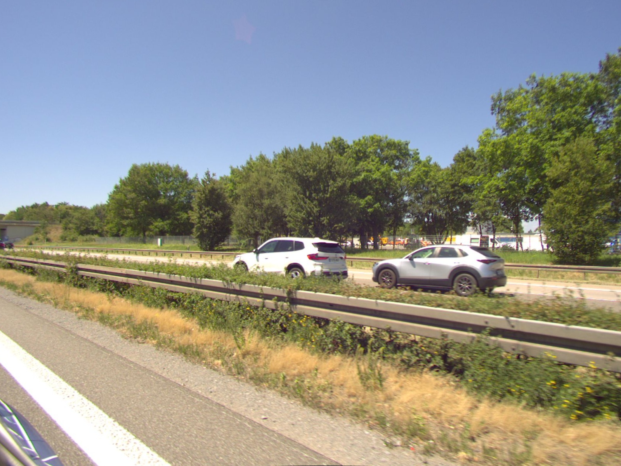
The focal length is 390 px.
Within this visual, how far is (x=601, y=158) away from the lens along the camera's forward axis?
67.6ft

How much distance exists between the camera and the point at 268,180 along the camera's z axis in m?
40.2

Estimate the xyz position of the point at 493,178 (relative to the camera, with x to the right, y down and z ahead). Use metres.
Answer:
(16.45, -4.77, 34.20)

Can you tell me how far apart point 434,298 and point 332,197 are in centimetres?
2431

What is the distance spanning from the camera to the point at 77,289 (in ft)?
35.7

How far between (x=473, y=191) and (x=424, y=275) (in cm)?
3747

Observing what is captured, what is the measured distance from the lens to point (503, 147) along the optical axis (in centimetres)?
3262

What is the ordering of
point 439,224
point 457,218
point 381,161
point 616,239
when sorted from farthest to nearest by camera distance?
point 439,224 > point 457,218 > point 381,161 > point 616,239

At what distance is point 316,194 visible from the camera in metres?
35.9

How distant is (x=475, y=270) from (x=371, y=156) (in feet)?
112

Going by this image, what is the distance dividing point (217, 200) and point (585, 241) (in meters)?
35.9

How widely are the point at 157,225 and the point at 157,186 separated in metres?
8.33

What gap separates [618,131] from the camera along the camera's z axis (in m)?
26.5

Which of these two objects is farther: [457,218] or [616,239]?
[457,218]

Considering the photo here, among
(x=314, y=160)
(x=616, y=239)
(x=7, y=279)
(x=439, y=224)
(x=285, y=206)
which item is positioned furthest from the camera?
(x=439, y=224)

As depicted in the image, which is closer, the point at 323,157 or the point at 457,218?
the point at 323,157

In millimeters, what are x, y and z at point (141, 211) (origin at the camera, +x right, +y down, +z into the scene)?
(-33514, -4244, 78390)

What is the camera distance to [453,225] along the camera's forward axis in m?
49.1

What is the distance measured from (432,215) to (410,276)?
4837 centimetres

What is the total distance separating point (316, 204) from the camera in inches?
1364

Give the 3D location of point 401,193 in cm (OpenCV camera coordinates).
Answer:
(1276, -544, 5386)

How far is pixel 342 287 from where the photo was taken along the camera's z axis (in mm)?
10462
